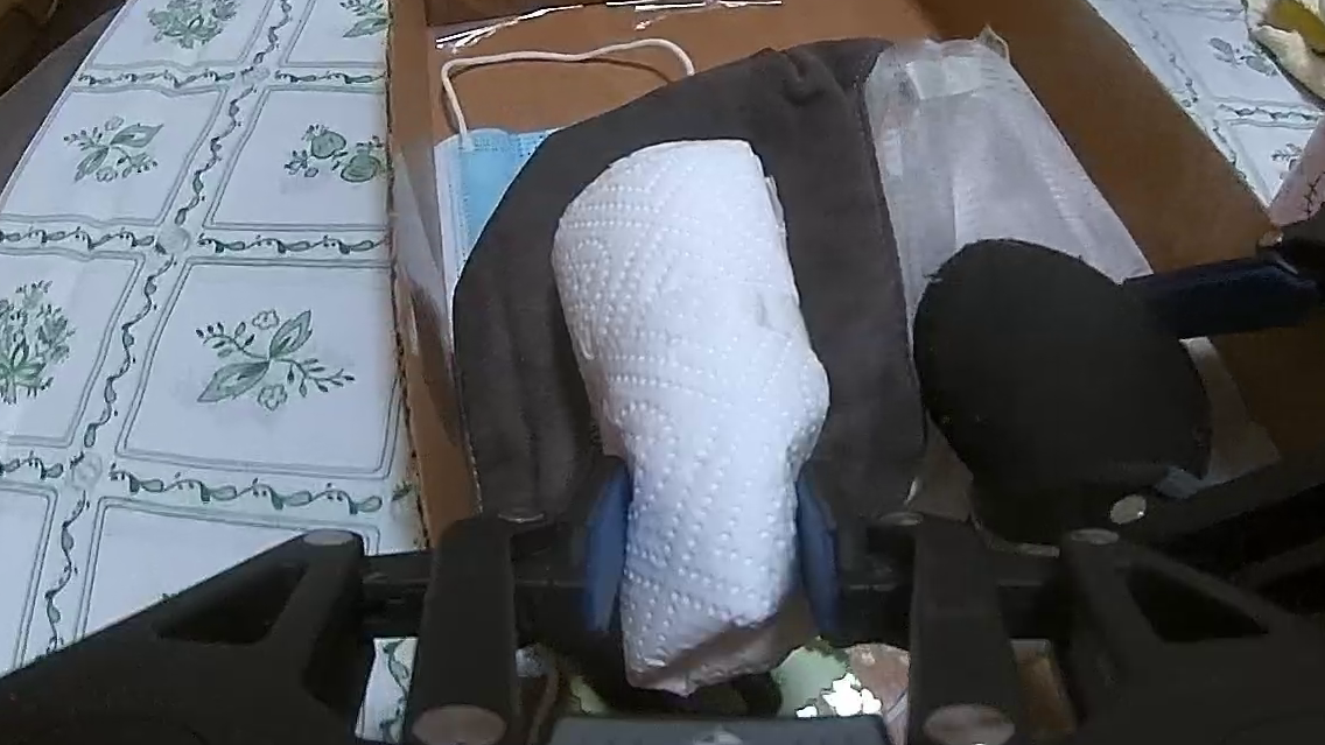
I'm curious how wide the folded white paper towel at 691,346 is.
The folded white paper towel at 691,346: about 1.6 inches.

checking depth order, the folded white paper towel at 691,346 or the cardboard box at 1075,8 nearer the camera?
Looks like the folded white paper towel.

